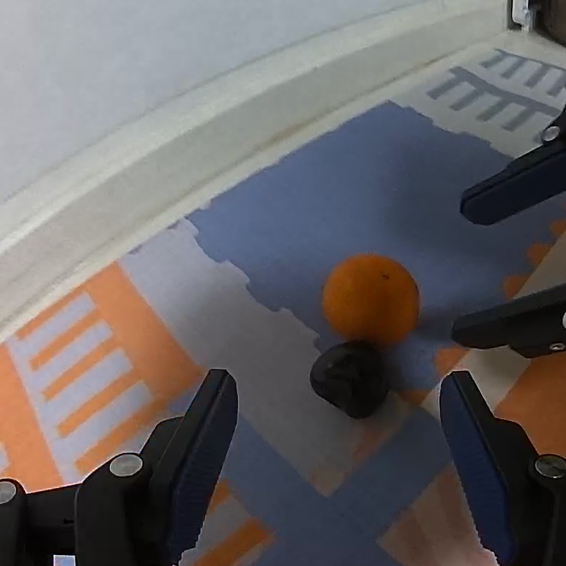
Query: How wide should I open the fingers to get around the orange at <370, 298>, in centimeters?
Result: Approx. 4.0 centimeters.
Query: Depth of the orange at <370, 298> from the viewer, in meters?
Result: Approx. 0.176 meters.
